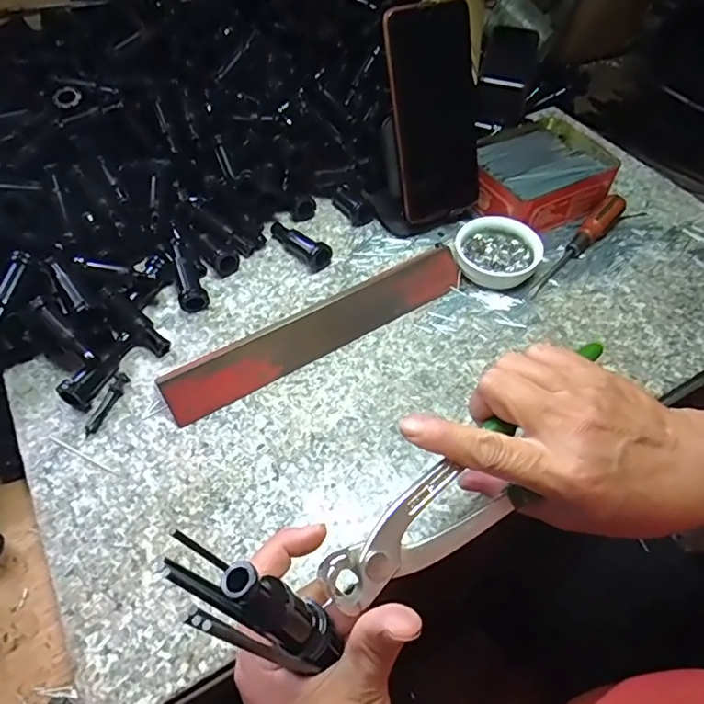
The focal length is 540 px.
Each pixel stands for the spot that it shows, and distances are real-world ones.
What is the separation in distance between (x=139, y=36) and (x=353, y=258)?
0.29 m

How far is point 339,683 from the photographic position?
225mm

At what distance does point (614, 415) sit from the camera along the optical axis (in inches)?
10.30

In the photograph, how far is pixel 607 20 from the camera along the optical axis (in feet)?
2.42

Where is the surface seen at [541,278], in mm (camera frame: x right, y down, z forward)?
(168, -65, 478)

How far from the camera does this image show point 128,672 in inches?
11.67

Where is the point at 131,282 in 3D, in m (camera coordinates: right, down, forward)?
(-0.180, -0.057, 0.444)

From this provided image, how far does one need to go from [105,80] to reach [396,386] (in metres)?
0.40

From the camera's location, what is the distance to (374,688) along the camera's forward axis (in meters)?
0.22

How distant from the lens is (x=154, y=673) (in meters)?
0.30

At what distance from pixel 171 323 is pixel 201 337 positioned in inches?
1.25

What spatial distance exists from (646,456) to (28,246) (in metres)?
0.46

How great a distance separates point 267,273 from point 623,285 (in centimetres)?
31.5

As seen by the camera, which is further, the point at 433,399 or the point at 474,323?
the point at 474,323

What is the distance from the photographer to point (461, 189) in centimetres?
60.2

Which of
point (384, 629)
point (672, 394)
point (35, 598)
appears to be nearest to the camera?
point (384, 629)

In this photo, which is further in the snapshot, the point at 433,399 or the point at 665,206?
the point at 665,206

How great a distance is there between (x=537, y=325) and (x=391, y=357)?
0.13m

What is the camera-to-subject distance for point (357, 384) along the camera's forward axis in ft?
1.35

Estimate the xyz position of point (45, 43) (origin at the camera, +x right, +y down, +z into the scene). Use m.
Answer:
(-0.305, -0.306, 0.539)

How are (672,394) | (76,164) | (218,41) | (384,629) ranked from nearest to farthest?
(384,629)
(672,394)
(76,164)
(218,41)

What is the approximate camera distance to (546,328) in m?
0.45

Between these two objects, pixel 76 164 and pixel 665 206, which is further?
pixel 665 206
